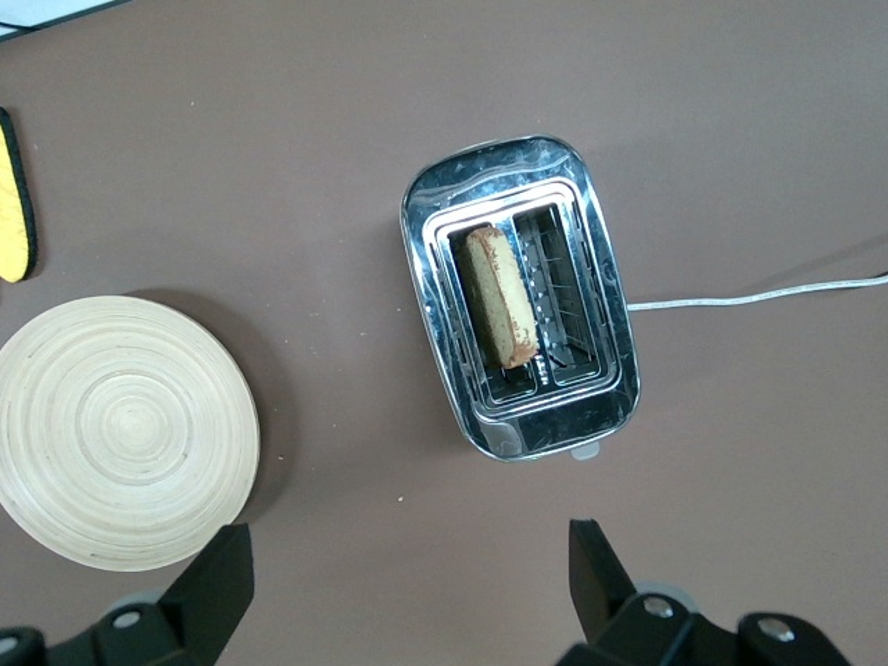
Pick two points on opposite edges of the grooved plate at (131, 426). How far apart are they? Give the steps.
Actual size ≈ 30.6 cm
Edge pixels: (129, 297), (129, 569)
Size in pixels = 569 - 297 = 272 px
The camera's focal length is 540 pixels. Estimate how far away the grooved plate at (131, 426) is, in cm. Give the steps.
Depth = focal length · actual size / size in pixels = 540 · 30.6 / 272 = 60.8 cm
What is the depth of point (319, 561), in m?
0.631
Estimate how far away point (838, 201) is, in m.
0.586
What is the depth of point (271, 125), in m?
0.576
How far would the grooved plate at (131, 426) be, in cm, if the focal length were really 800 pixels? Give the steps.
Depth = focal length · actual size / size in pixels = 800 · 30.6 / 272 = 90.0 cm
